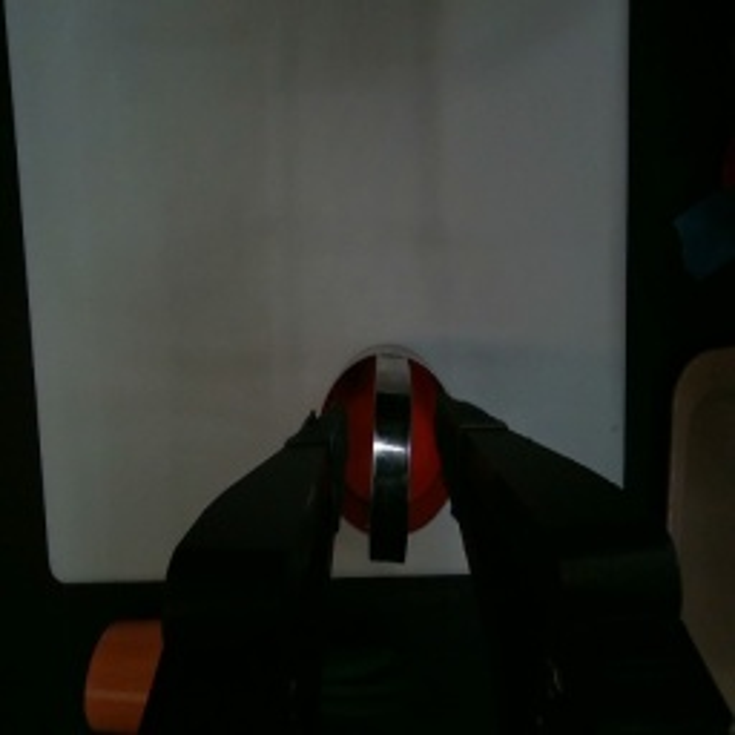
[request] Kindly provide the distance between the spot at pixel <414, 592> and the spot at pixel <466, 96>. [m] Digits only.
[reply] 0.171
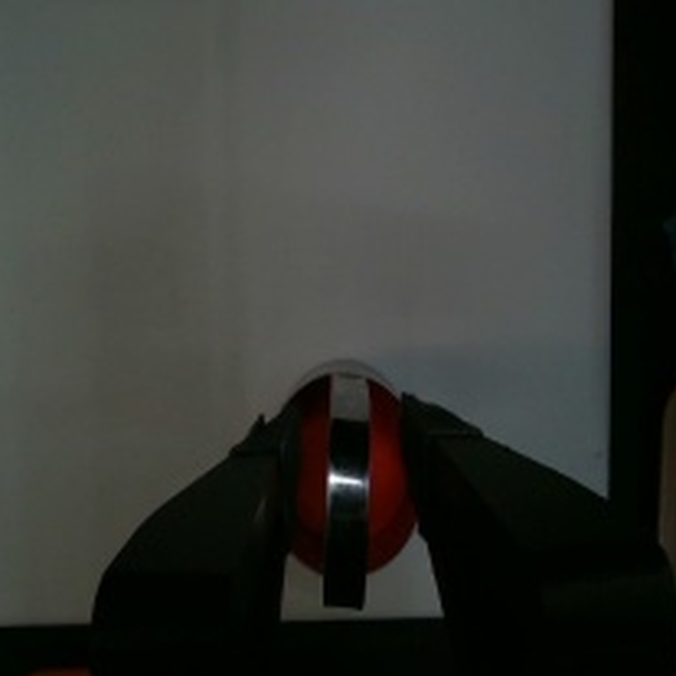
[request] Kindly provide the distance between the spot at pixel <576, 533> and the spot at pixel <338, 511>. [m] Digits only.
[reply] 0.074
